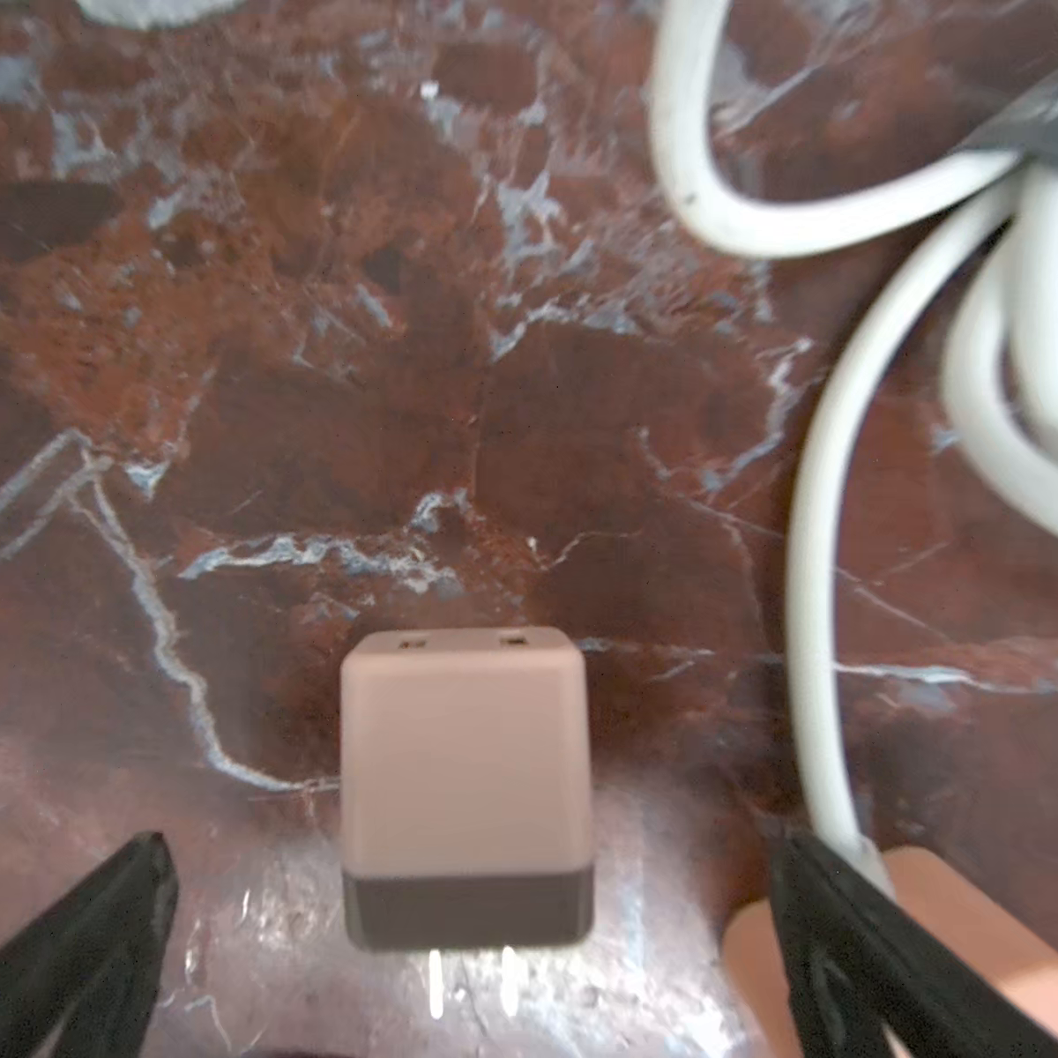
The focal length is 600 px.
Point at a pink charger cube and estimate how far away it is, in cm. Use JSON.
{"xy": [465, 778], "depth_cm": 9.5}
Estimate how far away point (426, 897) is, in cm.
9.5
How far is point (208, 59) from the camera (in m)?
0.115
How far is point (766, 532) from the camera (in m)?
0.118
